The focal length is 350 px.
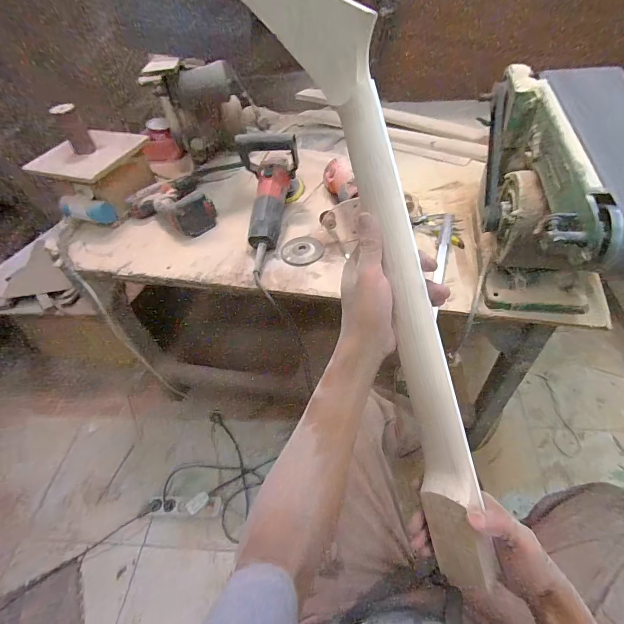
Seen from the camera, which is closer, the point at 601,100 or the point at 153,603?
the point at 153,603

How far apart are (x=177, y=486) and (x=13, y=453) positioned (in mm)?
607

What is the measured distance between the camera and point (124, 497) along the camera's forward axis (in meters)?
1.223

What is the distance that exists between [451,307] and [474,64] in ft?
2.595

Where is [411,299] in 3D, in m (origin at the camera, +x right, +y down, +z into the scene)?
(0.098, -0.011, 0.342)

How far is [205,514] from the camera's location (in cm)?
107.2

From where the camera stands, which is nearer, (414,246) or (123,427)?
(414,246)

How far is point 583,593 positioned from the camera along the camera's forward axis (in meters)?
0.424

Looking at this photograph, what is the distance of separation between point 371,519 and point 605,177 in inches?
60.83

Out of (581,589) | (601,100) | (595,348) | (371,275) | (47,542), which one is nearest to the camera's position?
(371,275)

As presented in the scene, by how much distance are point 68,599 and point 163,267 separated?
0.973 m

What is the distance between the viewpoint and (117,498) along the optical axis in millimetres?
1217

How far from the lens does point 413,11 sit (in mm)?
970

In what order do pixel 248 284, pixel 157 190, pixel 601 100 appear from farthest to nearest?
pixel 601 100 > pixel 157 190 > pixel 248 284

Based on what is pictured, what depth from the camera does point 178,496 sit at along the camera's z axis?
1100 millimetres

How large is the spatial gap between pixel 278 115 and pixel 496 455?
1307mm

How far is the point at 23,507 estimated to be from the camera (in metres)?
1.148

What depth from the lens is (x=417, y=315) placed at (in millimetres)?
342

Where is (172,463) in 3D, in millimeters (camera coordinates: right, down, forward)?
(-501, 553, 1295)

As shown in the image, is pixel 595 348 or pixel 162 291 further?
pixel 595 348

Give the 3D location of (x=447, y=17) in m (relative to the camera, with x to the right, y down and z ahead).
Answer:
(0.355, -0.759, 0.944)

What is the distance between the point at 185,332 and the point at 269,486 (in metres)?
0.986

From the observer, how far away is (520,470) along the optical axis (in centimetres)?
108.6
